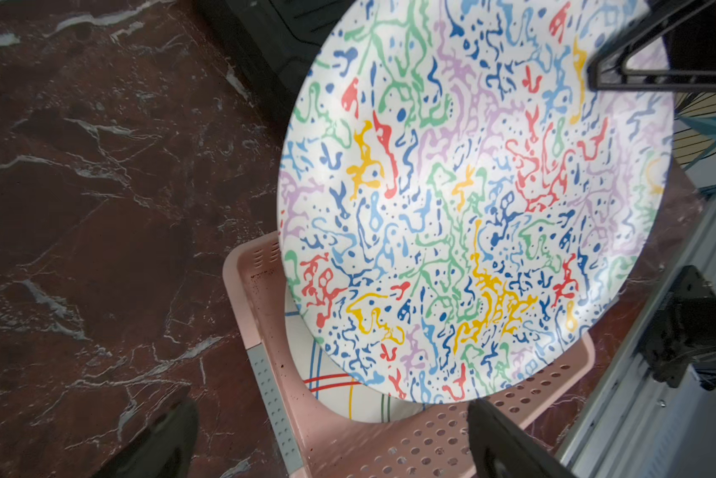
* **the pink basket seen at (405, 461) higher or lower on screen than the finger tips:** Lower.
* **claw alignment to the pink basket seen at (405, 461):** Right 66 mm, then down 177 mm.
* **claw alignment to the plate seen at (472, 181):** Right 83 mm, then up 47 mm.
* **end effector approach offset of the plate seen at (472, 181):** 103 mm.
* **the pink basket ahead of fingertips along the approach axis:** 81 mm.
